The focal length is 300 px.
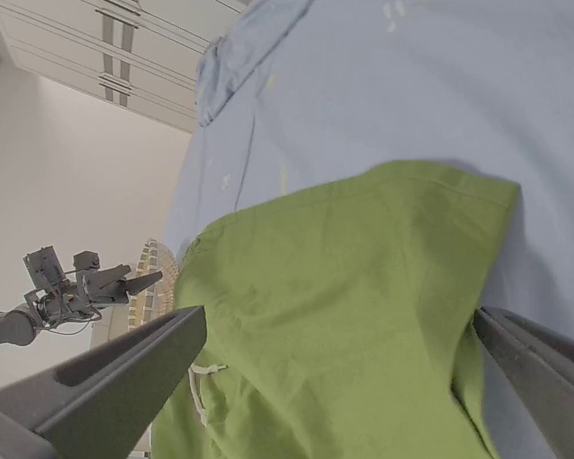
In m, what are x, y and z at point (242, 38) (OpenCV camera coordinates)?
(-0.123, -0.453, 0.628)

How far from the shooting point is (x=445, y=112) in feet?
0.462

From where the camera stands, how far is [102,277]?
1.639 ft

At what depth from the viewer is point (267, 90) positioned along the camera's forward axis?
0.457 metres

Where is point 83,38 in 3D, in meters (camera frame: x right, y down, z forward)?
(-1.251, -1.029, 1.353)

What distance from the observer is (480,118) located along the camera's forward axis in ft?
0.396

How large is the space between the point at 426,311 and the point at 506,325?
50mm

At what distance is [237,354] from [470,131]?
0.230m

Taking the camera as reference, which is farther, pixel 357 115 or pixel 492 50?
pixel 357 115

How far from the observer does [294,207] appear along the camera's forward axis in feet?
0.882

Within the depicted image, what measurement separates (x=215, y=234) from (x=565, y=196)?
1.413 ft

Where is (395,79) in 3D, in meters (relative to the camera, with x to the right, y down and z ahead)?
(0.076, -0.105, 0.183)

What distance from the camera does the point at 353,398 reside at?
161mm

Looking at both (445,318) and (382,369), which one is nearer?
(445,318)

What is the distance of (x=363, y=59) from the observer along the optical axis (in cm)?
22.5

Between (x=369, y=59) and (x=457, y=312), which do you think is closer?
(x=457, y=312)

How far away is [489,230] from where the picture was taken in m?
0.108

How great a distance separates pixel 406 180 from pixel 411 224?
0.027 meters

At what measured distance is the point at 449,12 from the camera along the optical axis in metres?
0.143

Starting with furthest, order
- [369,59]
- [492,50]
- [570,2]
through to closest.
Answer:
1. [369,59]
2. [492,50]
3. [570,2]

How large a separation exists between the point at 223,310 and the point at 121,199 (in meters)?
3.422

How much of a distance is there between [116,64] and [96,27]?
32.8 centimetres

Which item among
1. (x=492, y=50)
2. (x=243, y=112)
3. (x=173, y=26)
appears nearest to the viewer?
(x=492, y=50)
